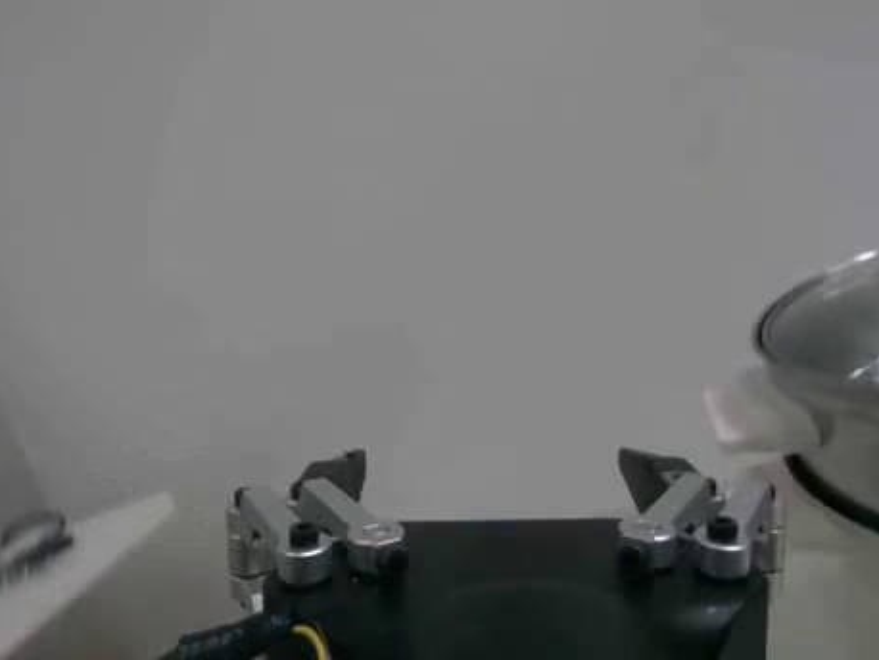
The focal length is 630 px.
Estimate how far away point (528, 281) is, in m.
0.621
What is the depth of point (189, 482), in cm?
69.6
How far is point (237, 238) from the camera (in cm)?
64.4
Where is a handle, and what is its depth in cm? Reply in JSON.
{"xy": [759, 423], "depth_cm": 31.4}
